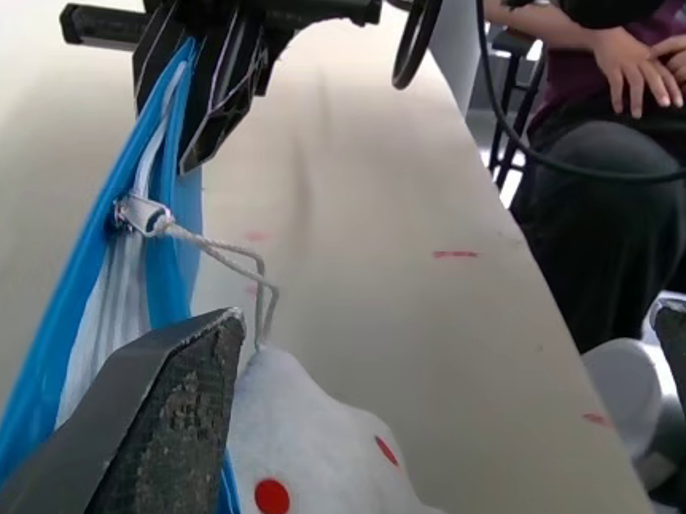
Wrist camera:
Compute the depth of the seated person at (675,72) in camera coordinates.
Answer: 84.5 centimeters.
How far away from the viewer does the surface at (131,508) sit?
Answer: 6.2 centimeters.
I need the actual distance from the surface at (389,352) to the seated person at (675,72), not the on-screen one.
Answer: 82.0 centimeters.
For the surface at (148,13) and the surface at (330,473), whose distance to the camera is larger?
Answer: The surface at (148,13).
In three-dimensional space, how far apart are the surface at (148,13) and the surface at (131,508)?
Answer: 20.4 centimeters.
Checking: how far is the surface at (567,70) from my camera right now?
Answer: 91.5 centimeters.
Estimate the distance from the camera to the surface at (147,26).
Answer: 22.2 centimeters.
the depth at the surface at (389,352)?
Answer: 22.7 centimeters.
